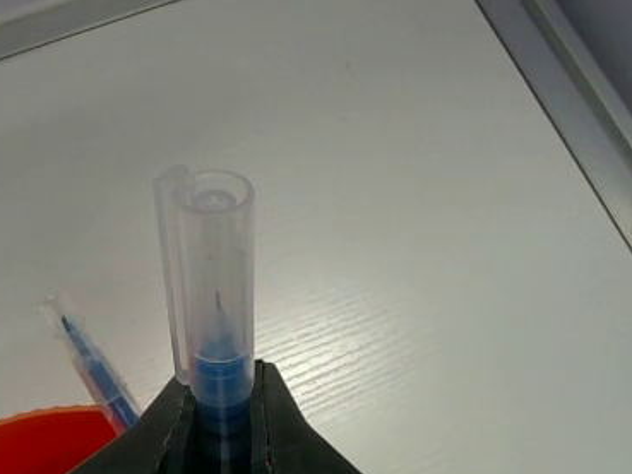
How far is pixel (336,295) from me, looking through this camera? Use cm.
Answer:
The depth is 31.4 centimeters.
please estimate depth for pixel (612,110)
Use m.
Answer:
Approximately 0.386 meters.
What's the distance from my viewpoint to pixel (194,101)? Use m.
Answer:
0.350 meters, roughly.
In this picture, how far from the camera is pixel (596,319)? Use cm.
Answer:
32.1 centimeters.
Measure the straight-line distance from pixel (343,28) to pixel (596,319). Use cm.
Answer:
About 19.7 centimeters, straight-line.
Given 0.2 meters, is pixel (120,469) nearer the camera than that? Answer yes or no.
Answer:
Yes
